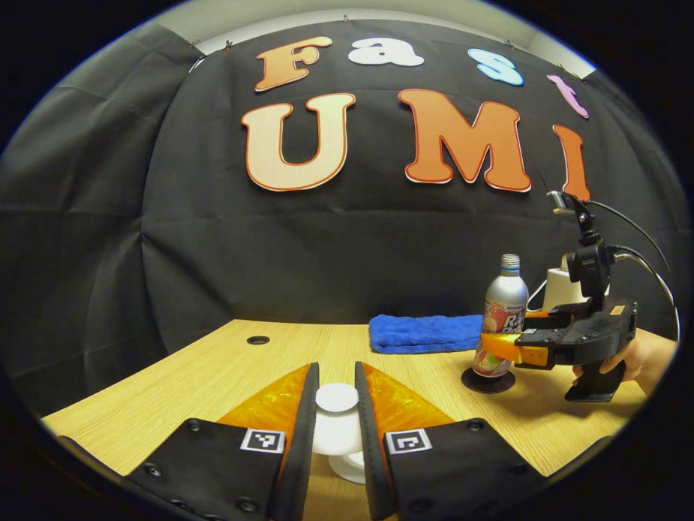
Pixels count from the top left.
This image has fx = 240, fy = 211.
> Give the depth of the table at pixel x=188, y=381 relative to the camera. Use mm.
~280 millimeters
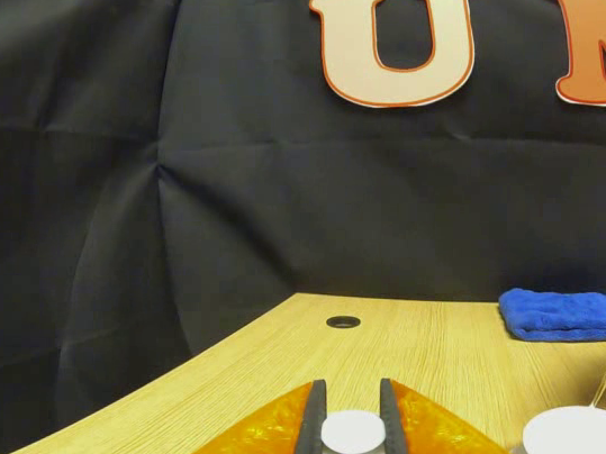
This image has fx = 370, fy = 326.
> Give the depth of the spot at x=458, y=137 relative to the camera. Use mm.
~561 millimeters
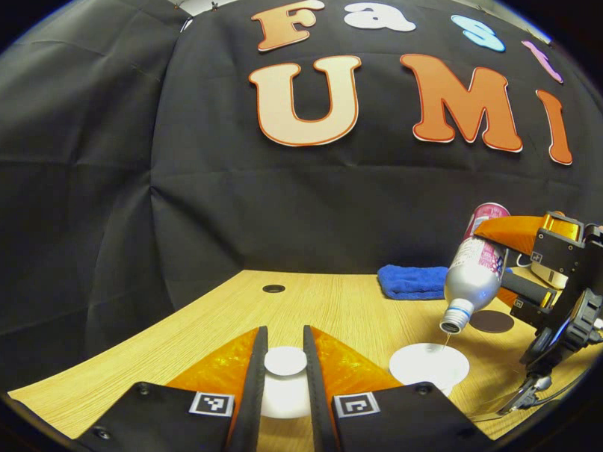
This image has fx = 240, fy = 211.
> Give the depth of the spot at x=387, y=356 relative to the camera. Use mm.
~272 millimeters
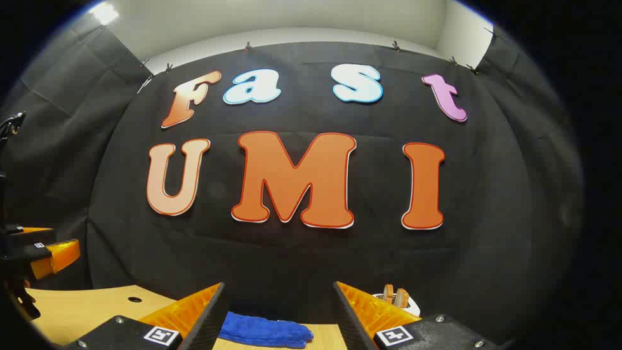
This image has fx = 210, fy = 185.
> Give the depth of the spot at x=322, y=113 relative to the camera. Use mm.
~640 millimeters
